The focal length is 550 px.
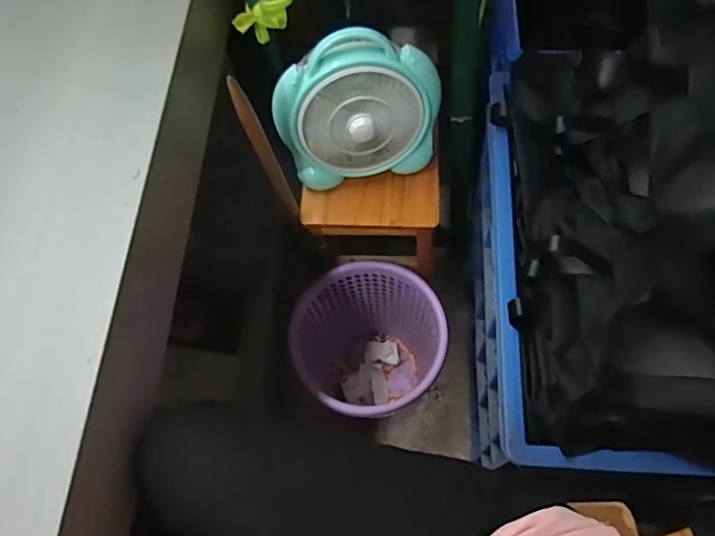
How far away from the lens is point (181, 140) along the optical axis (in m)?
0.64

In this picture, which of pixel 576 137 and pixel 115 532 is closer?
pixel 115 532

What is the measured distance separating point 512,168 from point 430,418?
0.57m

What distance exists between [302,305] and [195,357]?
209 millimetres

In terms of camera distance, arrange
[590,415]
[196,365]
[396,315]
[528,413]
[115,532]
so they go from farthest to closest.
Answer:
[396,315] → [196,365] → [528,413] → [590,415] → [115,532]

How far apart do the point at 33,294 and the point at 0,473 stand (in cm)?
15.7

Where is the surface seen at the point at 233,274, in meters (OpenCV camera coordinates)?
(-0.223, 0.011, 0.986)

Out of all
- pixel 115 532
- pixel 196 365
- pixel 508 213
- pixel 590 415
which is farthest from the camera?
pixel 196 365

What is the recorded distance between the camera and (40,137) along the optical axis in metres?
0.60

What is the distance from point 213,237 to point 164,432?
495 millimetres

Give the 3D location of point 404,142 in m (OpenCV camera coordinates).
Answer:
(0.072, -0.193, 0.836)

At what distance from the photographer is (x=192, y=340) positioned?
972mm

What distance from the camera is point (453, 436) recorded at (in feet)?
3.66

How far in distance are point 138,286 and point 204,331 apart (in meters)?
0.45

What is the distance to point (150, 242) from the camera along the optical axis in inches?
22.12

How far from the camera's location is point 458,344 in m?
1.16

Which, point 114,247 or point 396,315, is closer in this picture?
point 114,247

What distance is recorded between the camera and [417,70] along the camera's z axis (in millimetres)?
746

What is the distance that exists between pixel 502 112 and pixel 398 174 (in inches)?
7.46

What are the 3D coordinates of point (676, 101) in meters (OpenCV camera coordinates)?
(0.273, -0.143, 0.460)

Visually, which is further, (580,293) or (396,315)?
(396,315)

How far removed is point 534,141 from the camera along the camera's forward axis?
0.78m

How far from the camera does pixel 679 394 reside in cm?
55.1
